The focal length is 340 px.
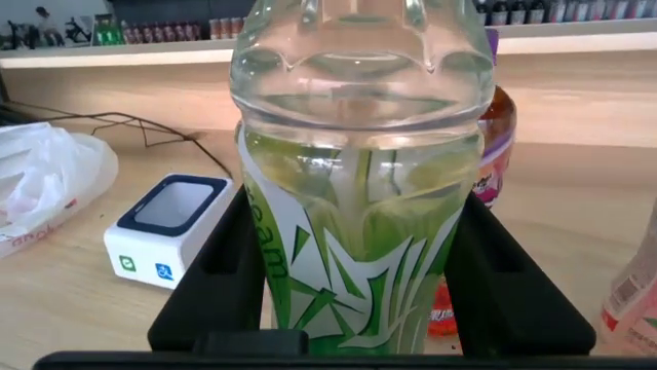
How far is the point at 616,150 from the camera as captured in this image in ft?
1.59

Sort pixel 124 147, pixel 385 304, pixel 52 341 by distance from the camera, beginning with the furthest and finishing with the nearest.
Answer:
1. pixel 124 147
2. pixel 52 341
3. pixel 385 304

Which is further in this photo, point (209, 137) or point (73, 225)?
point (209, 137)

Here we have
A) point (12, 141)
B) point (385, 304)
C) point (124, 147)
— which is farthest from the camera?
point (124, 147)

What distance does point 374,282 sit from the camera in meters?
0.09

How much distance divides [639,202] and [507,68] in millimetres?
234

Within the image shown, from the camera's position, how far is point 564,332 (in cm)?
6.4

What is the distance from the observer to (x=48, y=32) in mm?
2630

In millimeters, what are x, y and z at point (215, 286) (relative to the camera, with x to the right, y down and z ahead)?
(-25, 23, 75)

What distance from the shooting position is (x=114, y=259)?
328 millimetres

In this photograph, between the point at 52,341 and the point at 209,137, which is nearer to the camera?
the point at 52,341

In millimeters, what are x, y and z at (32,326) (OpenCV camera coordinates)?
(-274, 133, 308)

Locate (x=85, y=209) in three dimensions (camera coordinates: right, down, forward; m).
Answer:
(-0.351, 0.037, 0.481)

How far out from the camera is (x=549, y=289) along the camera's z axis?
0.244 ft

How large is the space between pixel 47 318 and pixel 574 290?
1.590 feet

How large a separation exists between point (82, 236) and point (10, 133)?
0.27m

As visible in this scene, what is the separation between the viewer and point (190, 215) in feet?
1.06

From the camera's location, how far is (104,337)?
290 mm

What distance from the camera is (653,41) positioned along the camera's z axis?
355 mm

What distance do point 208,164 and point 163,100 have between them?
10.32 inches

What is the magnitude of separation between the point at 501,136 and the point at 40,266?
48.0cm

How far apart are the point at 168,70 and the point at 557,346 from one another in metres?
0.76
